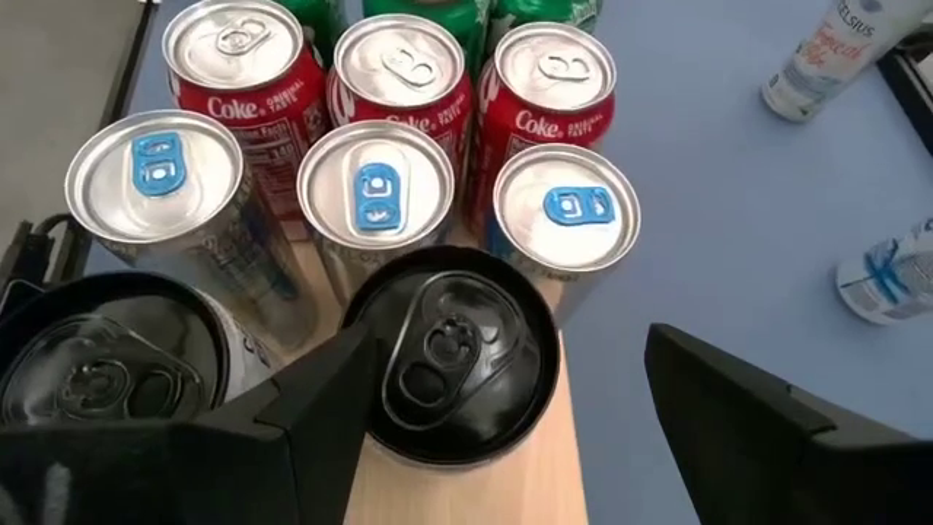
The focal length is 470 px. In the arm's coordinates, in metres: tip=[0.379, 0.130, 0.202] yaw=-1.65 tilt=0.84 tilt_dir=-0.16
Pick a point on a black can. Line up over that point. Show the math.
Black can: at (449, 355)
Going straight down, the gripper lands at: (507, 363)
Error right in the picture ≈ -0.015 m
Error up in the picture ≈ 0.002 m
Picture right, in the arm's axes = (cos(yaw), sin(yaw)) = (cos(-1.65), sin(-1.65)) = (-0.079, -0.997)
Picture up, in the arm's axes = (-sin(yaw), cos(yaw)) = (0.997, -0.079)
Move = error right * picture right + error up * picture up = -0.015 * (-0.079, -0.997) + 0.002 * (0.997, -0.079) = (0.003, 0.015) m
Goal = tip + move = (0.379, 0.130) + (0.003, 0.015) = (0.382, 0.145) m
Length of the move = sqrt(0.003^2 + 0.015^2) = 0.015 m
Already lined up (within 0.02 m)? 0.015 < 0.02, so yes
